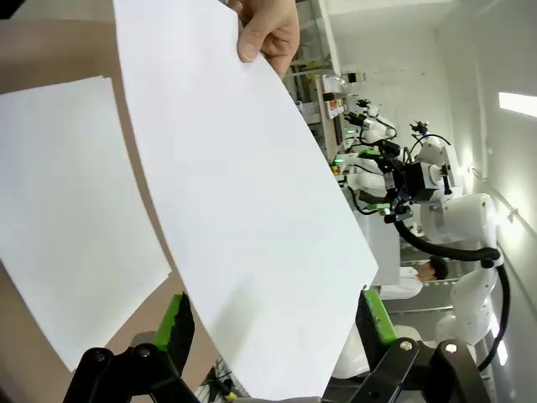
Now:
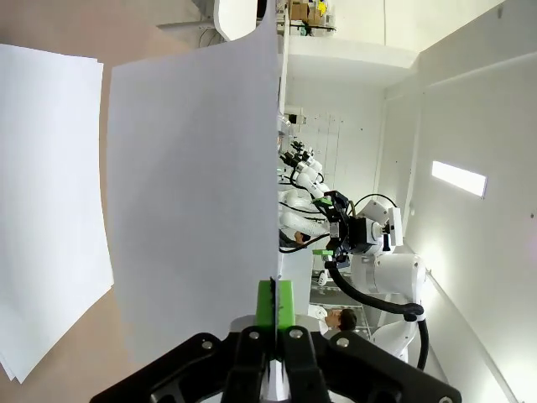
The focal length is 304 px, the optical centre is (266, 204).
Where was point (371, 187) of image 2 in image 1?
[446, 132]
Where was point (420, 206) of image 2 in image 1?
[497, 142]
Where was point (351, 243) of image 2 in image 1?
[411, 192]
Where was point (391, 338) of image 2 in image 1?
[471, 289]
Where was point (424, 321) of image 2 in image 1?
[502, 266]
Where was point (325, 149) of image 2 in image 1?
[391, 102]
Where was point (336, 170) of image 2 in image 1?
[407, 120]
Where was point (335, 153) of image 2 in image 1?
[402, 103]
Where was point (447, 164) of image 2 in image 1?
[514, 93]
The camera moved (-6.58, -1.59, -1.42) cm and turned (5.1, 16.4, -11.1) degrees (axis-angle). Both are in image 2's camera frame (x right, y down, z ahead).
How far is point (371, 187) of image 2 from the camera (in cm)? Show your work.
Match in image 1: (446, 132)
Lens distortion: too large to triangulate
Depth by eye ≈ 492.7 cm
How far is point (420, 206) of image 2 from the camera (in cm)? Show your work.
Match in image 1: (497, 142)
Lens distortion: too large to triangulate
Depth by eye ≈ 328.6 cm
